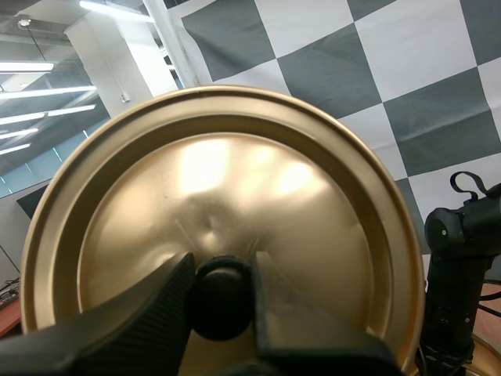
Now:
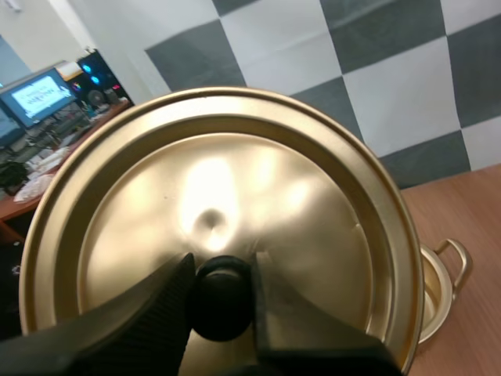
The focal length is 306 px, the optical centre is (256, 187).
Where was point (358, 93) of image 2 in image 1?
[421, 193]
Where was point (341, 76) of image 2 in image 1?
[407, 178]
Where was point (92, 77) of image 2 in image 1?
hidden
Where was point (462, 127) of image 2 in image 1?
out of view
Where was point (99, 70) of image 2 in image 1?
hidden
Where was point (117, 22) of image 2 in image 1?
hidden
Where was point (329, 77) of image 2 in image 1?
[396, 178]
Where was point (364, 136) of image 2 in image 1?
hidden
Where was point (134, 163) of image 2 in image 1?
moved
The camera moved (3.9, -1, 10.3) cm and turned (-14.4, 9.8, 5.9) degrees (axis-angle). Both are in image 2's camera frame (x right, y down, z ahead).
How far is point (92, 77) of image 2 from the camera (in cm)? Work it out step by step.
In image 1: hidden, so can't triangulate
Depth ~ 350.2 cm
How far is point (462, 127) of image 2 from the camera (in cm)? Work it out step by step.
In image 1: out of view, so can't triangulate
Depth ~ 51.0 cm
